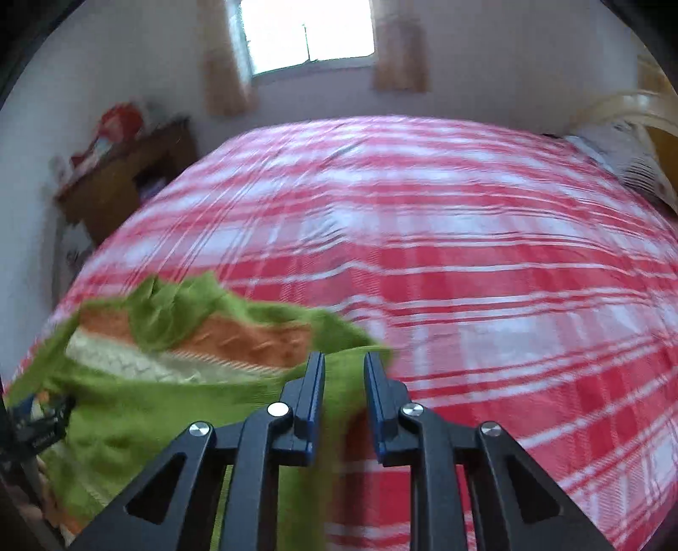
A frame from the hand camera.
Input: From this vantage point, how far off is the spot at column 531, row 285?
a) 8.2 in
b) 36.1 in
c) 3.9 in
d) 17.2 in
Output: a
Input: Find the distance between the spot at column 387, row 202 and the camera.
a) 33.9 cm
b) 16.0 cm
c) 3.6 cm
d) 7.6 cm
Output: a
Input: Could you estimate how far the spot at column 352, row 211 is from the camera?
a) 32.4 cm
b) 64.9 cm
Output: a
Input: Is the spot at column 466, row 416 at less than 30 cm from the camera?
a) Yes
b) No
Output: a
